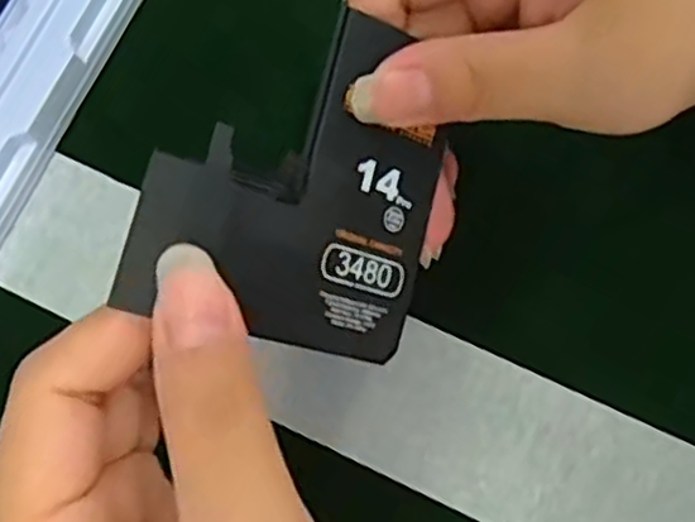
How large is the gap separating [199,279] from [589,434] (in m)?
0.17

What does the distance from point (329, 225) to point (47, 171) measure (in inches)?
6.05

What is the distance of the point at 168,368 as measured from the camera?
156mm

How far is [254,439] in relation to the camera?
0.16 m

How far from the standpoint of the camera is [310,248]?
7.46 inches

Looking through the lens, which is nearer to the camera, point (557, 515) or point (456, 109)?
point (456, 109)

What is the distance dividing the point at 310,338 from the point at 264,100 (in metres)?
0.14

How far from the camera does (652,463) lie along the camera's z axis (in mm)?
281

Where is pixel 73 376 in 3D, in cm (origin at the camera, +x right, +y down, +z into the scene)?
(-5.4, 2.2, 16.7)

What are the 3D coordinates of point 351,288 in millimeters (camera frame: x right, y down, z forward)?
(1, 6, 197)

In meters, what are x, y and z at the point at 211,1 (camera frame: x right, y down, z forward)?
(-0.055, -0.105, 0.335)

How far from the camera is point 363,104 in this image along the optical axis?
19.0 cm

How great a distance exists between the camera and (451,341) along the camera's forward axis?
28.8 cm

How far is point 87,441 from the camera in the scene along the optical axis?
0.17 metres

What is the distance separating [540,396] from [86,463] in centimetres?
16.5

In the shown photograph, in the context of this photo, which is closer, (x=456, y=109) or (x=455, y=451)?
(x=456, y=109)

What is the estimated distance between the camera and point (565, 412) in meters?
0.28

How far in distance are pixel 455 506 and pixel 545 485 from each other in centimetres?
3.0

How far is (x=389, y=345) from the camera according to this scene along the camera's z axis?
0.20 meters

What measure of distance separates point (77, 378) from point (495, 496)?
16.0cm
